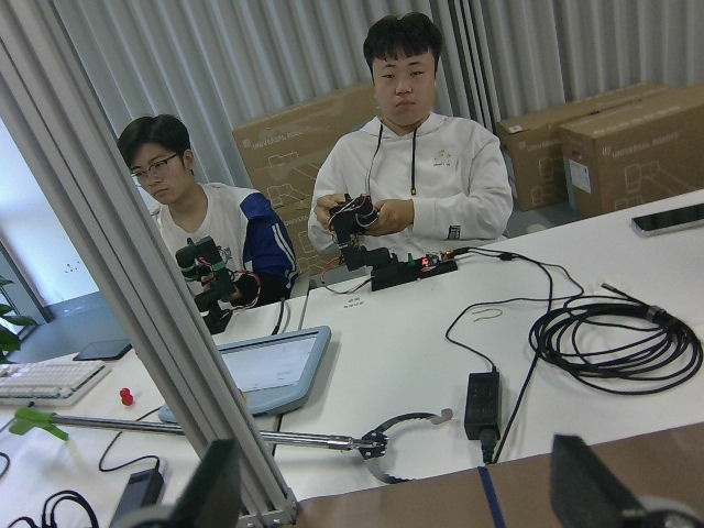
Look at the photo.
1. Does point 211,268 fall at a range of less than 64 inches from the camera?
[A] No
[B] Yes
B
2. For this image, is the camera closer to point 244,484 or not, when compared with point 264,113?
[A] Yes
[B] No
A
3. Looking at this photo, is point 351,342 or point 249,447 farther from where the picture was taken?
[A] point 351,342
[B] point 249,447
A
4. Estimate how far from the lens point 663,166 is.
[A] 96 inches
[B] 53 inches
A
